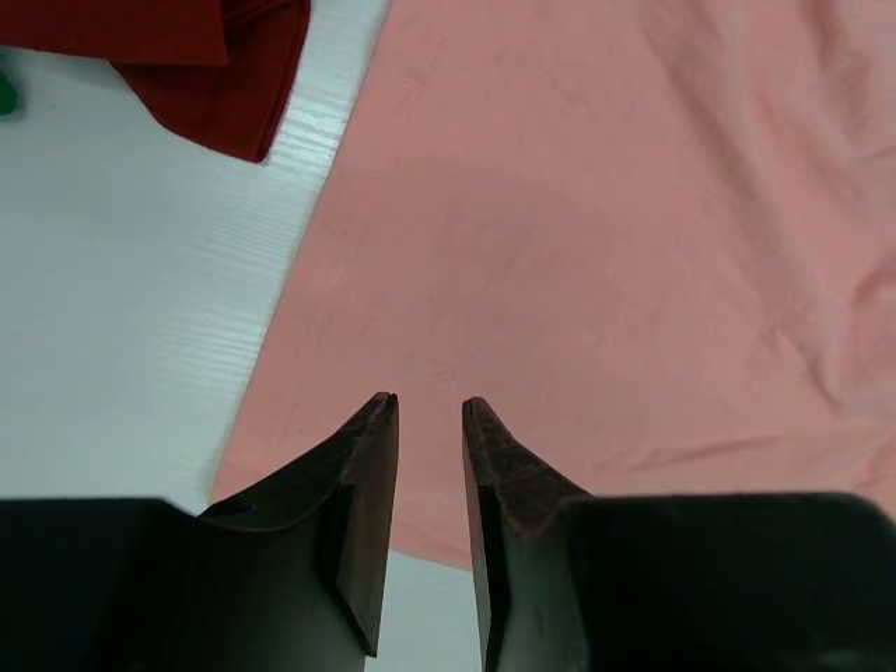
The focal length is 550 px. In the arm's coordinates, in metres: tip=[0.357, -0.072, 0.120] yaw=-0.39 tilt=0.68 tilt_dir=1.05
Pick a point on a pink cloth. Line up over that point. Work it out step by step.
Pink cloth: at (605, 217)
Where the gripper would land: (415, 329)
Gap right in the image: about 0.087 m
Gap up in the image: about 0.050 m
Image right, in the arm's axes = (cos(yaw), sin(yaw)) = (cos(-0.39), sin(-0.39)) = (0.925, -0.380)
Image up, in the arm's axes = (-sin(yaw), cos(yaw)) = (0.380, 0.925)
Move = gap right * image right + gap up * image up = 0.087 * (0.925, -0.380) + 0.050 * (0.380, 0.925) = (0.099, 0.013) m
Goal = tip + move = (0.357, -0.072) + (0.099, 0.013) = (0.456, -0.059) m
Length of the move = sqrt(0.099^2 + 0.013^2) = 0.100 m
Lined up before the move (within 0.02 m)? 0.100 >= 0.02, so no
